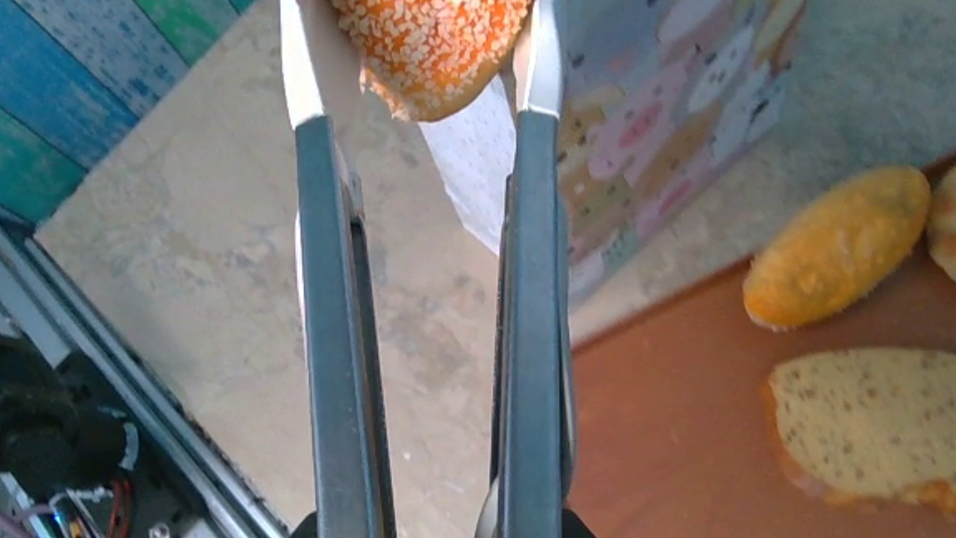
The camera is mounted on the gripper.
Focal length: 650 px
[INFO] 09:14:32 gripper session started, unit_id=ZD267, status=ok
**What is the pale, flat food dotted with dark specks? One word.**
Bread

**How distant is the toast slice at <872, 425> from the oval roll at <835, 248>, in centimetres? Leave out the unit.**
10.0

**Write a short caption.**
A robot gripper holds a seeded bun above a pale surface, with more bread on a brown surface nearby.

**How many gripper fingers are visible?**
There are two gripper fingers visible.

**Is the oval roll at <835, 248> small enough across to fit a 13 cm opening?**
Yes

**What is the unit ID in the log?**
The unit ID is ZD267.

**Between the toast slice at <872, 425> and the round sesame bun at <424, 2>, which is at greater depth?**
toast slice

